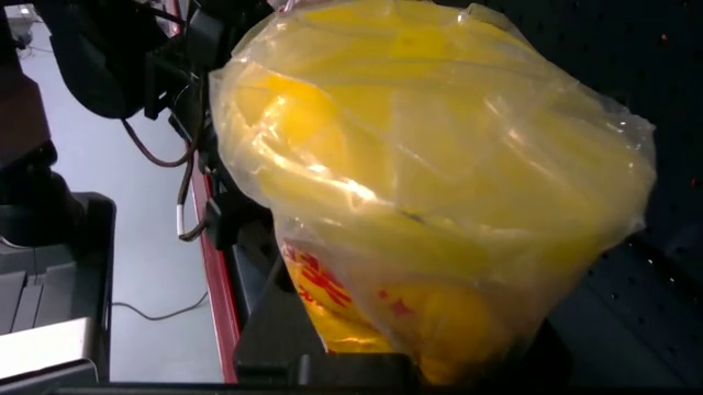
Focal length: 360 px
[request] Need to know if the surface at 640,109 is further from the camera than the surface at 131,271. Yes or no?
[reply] no
